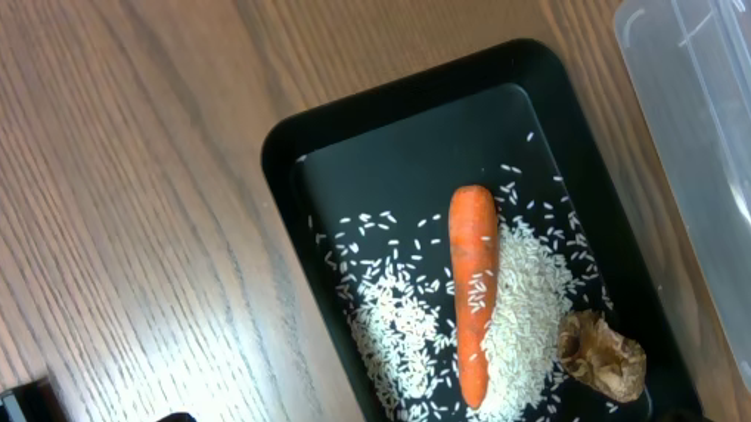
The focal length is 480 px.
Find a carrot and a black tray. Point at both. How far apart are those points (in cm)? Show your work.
Carrot: pixel (474, 219), depth ≈ 28.7 cm
Black tray: pixel (421, 137), depth ≈ 30.9 cm
Difference in the image plane ≈ 6.3 cm
Depth difference = 30.9 - 28.7 = 2.2 cm
Distance = √(difference in the image plane² + depth difference²) = √(6.3² + 2.2²) = 6.7 cm
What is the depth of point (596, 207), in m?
0.31
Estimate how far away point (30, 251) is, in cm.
28.1
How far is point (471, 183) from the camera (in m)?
0.31
